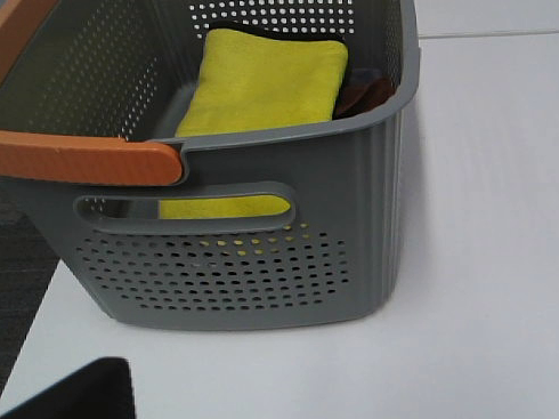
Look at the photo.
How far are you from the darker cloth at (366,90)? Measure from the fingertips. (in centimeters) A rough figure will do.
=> 44 cm
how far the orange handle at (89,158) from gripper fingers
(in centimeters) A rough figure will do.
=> 20 cm
